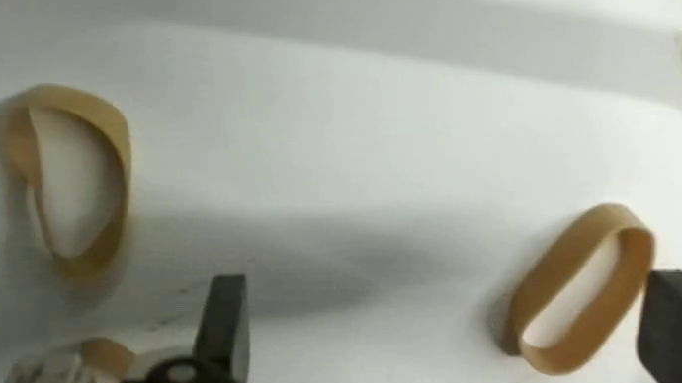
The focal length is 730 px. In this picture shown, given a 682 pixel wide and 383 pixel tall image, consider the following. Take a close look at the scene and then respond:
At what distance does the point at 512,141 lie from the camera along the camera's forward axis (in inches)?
7.28

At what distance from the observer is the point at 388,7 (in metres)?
0.17

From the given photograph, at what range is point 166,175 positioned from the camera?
18.4 centimetres

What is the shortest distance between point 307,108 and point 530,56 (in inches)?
2.14

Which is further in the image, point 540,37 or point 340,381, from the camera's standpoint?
point 340,381

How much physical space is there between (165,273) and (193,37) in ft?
0.22

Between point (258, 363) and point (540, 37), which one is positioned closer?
point (540, 37)

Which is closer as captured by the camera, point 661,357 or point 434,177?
point 661,357

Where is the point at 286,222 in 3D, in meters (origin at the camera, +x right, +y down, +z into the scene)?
(-0.015, 0.008, 0.192)

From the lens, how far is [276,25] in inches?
6.65

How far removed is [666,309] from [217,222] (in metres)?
0.11

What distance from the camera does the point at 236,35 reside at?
0.17 m

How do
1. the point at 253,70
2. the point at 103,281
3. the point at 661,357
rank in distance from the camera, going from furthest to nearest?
the point at 103,281 > the point at 253,70 > the point at 661,357

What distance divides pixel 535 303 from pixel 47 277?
13.4cm

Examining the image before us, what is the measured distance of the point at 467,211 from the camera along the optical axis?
19.3 centimetres

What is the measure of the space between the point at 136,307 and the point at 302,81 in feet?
0.26

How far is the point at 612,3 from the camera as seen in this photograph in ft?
0.56

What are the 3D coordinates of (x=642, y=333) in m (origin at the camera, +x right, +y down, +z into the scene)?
(0.068, 0.032, 0.163)

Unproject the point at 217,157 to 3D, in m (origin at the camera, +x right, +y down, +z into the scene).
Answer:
(-0.031, -0.009, 0.183)

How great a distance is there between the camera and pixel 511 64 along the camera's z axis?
0.578 feet

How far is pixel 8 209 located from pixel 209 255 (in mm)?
53

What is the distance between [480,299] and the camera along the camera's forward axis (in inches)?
8.12

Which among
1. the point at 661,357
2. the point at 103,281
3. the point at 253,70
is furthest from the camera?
the point at 103,281
